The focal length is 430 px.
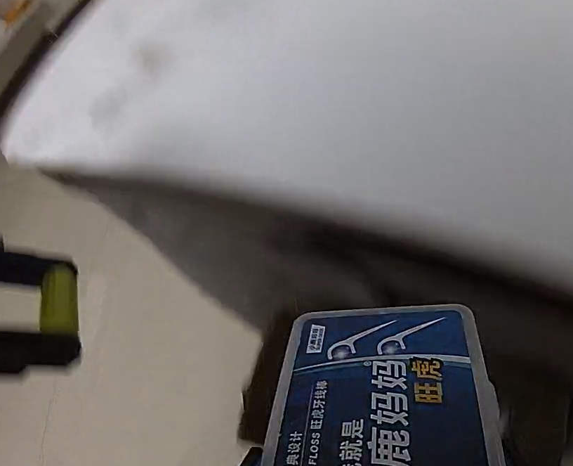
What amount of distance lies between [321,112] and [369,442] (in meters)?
0.15

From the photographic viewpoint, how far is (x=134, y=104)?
26.4 centimetres

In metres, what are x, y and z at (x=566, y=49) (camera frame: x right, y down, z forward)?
(0.134, -0.107, 0.179)

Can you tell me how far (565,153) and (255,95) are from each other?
0.501ft

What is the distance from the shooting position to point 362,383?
104mm

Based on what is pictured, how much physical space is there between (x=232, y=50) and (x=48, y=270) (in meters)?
0.16

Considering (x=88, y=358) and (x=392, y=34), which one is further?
(x=88, y=358)

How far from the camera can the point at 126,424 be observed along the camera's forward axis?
1026 millimetres

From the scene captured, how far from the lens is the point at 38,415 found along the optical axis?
3.810 ft

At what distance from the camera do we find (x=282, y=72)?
225 mm

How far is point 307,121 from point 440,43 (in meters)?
0.08

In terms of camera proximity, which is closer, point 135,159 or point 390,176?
point 390,176

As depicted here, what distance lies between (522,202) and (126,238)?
1.26 meters

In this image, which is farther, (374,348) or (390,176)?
(390,176)

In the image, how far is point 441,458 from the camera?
0.08 metres

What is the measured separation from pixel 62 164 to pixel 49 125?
62 mm

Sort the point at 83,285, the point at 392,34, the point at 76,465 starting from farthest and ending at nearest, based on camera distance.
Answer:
the point at 83,285
the point at 76,465
the point at 392,34

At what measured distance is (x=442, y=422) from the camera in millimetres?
90

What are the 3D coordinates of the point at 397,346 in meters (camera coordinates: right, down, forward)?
(0.030, 0.031, 0.111)

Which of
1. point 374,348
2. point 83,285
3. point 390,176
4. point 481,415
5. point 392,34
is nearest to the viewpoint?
point 481,415

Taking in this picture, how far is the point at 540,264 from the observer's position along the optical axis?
0.14m

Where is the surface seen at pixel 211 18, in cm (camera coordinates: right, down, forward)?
(-5.9, -15.4, 27.9)

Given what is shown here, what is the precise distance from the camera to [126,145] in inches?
9.73
